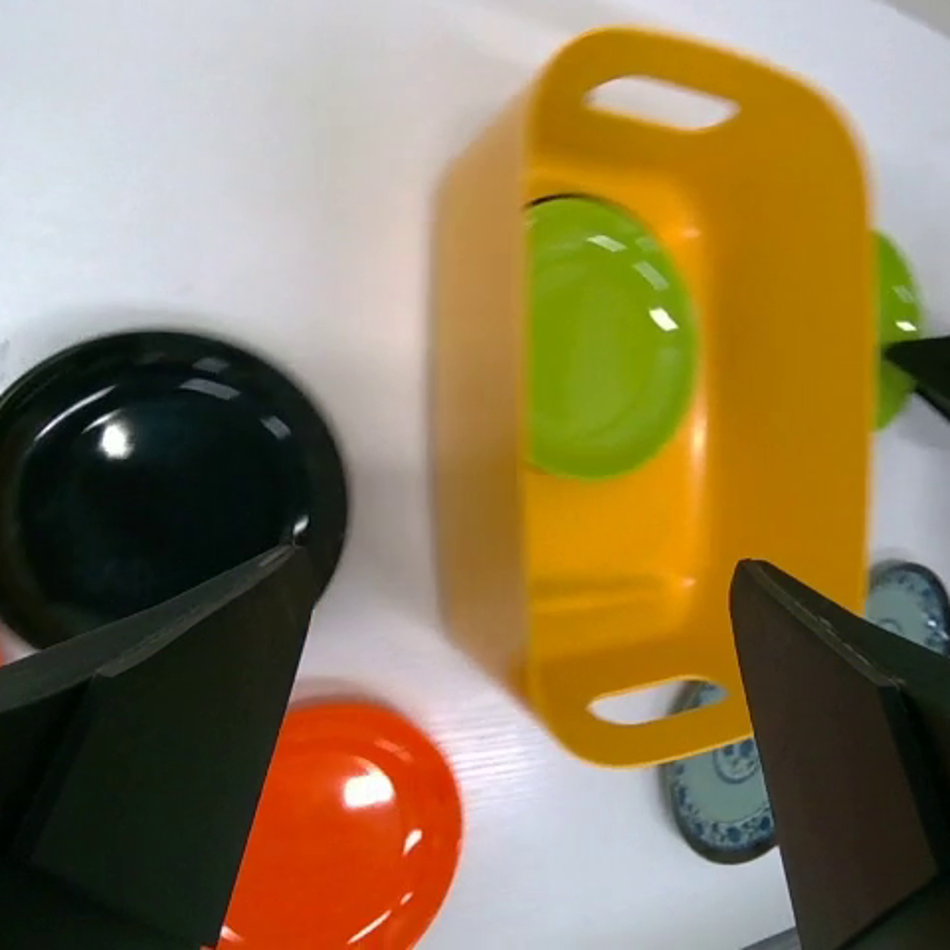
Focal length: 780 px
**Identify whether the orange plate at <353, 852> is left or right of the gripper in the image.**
I'm going with left.

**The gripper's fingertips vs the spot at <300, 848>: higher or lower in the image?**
In the image, the gripper's fingertips appear higher than the spot at <300, 848>.

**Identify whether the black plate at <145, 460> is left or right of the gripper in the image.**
I'm going with left.

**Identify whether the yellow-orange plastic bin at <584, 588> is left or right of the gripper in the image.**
I'm going with right.

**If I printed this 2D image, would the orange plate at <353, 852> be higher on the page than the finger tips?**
No.

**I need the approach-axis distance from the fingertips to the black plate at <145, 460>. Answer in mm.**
Around 130 millimeters to go.

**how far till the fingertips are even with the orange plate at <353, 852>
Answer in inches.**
About 0.8 inches along the axis.

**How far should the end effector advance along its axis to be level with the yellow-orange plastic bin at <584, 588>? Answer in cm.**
It's 16.0 centimeters.

